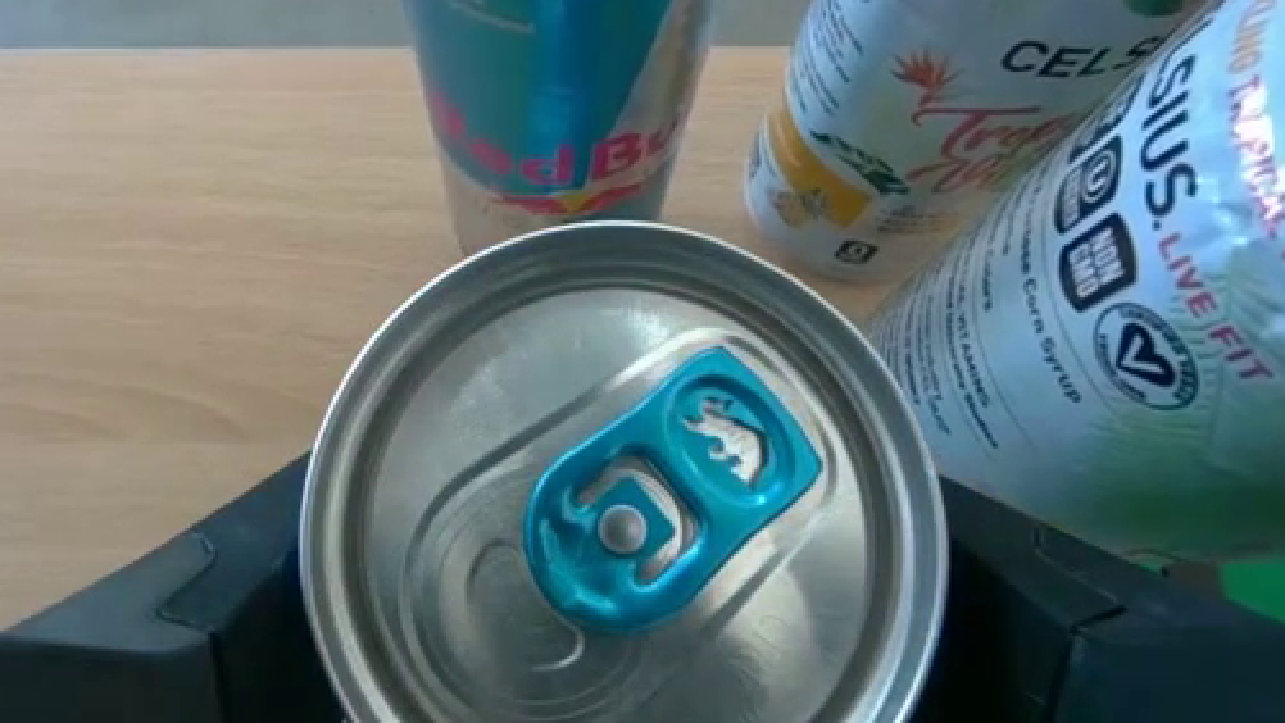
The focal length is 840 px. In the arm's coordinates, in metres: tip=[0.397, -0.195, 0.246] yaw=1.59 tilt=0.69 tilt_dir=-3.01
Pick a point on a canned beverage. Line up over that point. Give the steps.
Canned beverage: at (621, 555)
Spot straight below the gripper: (612, 470)
Offset right in the image ≈ 0.001 m
Offset up in the image ≈ -0.013 m
Image right, in the arm's axes = (cos(yaw), sin(yaw)) = (cos(1.59), sin(1.59)) = (-0.019, 1.000)
Image up, in the arm's axes = (-sin(yaw), cos(yaw)) = (-1.000, -0.019)
Move = offset right × image right + offset up × image up = 0.001 × (-0.019, 1.000) + (-0.013) × (-1.000, -0.019) = (0.013, 0.001) m
Goal = tip + move = (0.397, -0.195) + (0.013, 0.001) = (0.410, -0.194) m
Distance to move = √(0.013² + 0.001²) = 0.013 m
Lined up already (within 0.02 m)? 0.013 < 0.02, so yes
